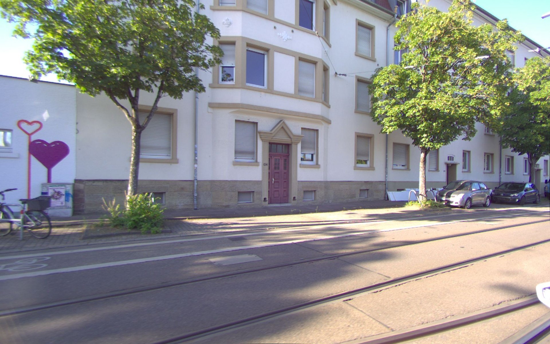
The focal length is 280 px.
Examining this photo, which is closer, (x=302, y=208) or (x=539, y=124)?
(x=302, y=208)

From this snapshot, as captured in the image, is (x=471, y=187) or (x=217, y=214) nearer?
(x=217, y=214)

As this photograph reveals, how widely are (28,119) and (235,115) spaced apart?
6.88 metres

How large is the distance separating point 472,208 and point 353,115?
800cm

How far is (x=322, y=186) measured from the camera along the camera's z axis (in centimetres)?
1461

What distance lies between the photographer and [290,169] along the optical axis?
1355 cm

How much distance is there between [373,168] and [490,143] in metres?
15.1

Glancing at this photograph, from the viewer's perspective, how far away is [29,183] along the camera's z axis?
891cm

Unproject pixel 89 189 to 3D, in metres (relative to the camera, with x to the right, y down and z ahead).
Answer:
(-6.45, 0.51, 9.67)

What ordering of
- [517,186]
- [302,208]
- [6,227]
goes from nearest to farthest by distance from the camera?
[6,227] < [302,208] < [517,186]

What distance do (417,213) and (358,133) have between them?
18.5 ft

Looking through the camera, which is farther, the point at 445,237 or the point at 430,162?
the point at 430,162

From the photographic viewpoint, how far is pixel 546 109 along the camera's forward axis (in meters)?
19.1

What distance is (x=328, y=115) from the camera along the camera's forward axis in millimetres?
15263

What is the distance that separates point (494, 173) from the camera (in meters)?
25.1

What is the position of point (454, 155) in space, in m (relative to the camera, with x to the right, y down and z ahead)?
(13.64, -1.35, 21.70)

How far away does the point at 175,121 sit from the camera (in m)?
11.1

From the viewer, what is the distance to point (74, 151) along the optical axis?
9492mm

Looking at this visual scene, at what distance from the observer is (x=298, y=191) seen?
13.7 metres

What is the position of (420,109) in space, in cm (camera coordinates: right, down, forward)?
(680, -293, 1337)

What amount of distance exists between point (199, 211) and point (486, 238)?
901 cm

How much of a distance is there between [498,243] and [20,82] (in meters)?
14.0

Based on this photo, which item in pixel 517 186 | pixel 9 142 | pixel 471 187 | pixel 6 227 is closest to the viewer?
pixel 6 227
